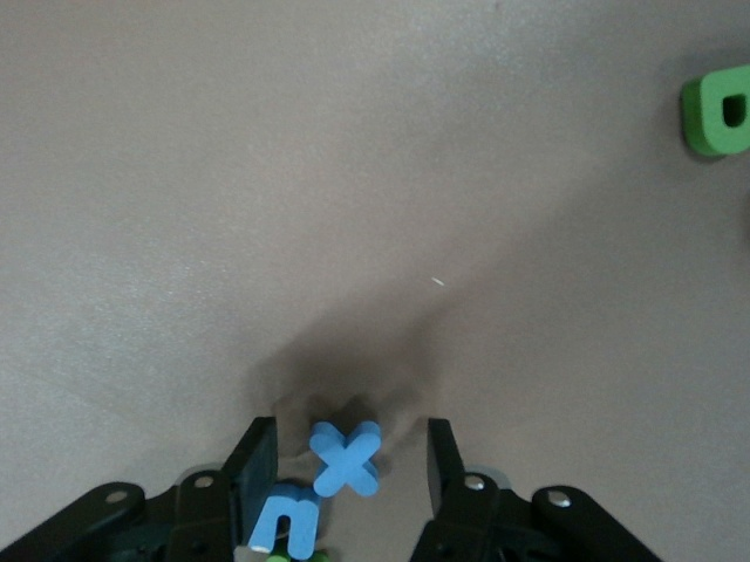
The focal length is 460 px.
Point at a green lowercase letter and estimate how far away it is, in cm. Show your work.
Position in the image: (720, 110)
Edges: (714, 70), (714, 156)
Size in pixels = 156 - 70 = 86 px
Real size: about 2.5 cm
Distance from the camera = focal length * real size / size in pixels = 460 * 2.5 / 86 = 13.4 cm
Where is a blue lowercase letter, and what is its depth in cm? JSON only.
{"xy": [305, 523], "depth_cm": 15.6}
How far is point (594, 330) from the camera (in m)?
0.154
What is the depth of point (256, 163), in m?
0.144
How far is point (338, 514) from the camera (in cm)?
16.6
